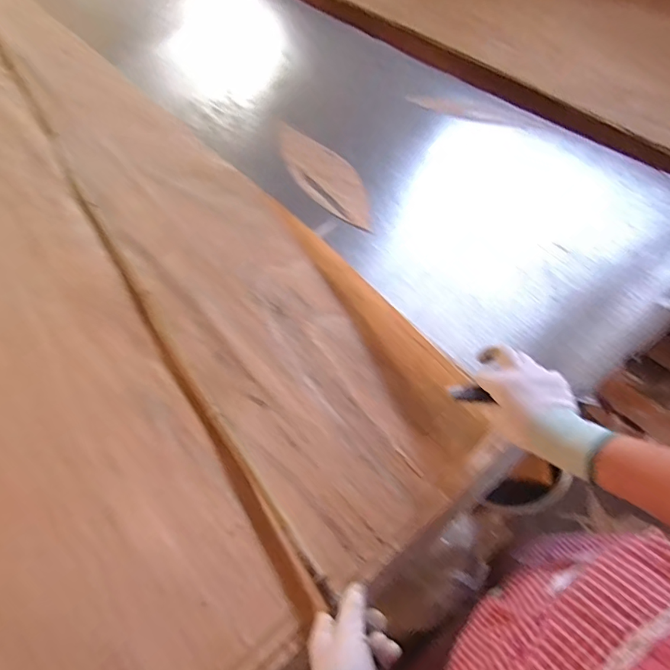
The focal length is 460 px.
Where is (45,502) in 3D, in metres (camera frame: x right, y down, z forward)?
(-0.373, 0.216, 0.597)

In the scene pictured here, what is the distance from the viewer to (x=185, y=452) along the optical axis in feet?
2.011

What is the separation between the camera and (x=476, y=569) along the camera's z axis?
28.36 inches

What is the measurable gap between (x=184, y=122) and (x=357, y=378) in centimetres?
78.2

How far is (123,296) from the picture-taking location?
760mm

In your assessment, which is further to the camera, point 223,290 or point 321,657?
point 223,290

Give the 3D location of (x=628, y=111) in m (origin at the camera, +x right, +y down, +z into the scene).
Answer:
(0.924, -0.704, 1.458)

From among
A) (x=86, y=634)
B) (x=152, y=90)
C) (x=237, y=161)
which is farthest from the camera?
(x=152, y=90)

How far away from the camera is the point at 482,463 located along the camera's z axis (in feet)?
1.963

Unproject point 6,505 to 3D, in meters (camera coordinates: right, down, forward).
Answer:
(-0.428, 0.223, 0.603)

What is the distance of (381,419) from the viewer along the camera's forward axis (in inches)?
24.74

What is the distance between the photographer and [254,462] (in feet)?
1.940

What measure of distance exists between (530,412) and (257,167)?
72.3 cm

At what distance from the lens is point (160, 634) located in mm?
508

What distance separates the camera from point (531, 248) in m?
0.778

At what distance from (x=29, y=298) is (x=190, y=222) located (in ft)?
0.969

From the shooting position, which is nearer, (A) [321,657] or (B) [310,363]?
(A) [321,657]

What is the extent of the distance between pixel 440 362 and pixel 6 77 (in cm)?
137.6

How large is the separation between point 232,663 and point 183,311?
0.472 m

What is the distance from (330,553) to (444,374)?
0.269m

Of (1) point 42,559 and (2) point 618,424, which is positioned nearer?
(1) point 42,559

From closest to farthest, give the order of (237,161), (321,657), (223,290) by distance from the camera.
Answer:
(321,657)
(223,290)
(237,161)

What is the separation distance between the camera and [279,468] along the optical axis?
591 mm
